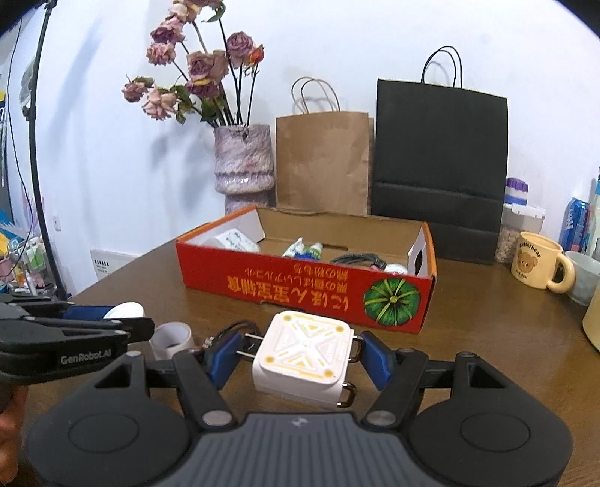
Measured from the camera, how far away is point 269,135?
1.826 ft

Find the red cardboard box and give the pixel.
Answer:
(300,287)

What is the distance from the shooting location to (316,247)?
460 millimetres

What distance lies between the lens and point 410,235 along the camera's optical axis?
0.464 metres

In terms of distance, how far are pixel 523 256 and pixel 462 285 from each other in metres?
0.150

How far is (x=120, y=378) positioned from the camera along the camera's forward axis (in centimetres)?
7.1

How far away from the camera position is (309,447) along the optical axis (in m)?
0.047

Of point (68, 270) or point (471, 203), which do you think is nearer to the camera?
point (471, 203)

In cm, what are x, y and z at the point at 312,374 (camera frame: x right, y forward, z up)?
(0.5, 10.9, -4.2)

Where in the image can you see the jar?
(126, 310)

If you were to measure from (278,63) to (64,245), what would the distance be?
145.1 centimetres

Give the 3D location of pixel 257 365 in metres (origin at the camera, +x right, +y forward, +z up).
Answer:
(-0.019, 0.113, -0.041)

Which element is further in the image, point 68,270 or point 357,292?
point 68,270

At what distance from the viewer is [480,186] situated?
416 mm

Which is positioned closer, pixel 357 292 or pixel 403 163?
pixel 357 292

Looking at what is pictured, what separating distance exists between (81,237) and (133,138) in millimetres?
657

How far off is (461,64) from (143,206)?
39.93 inches

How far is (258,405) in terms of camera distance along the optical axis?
0.209 m

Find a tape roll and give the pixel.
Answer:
[173,339]

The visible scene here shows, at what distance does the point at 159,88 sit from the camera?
425mm
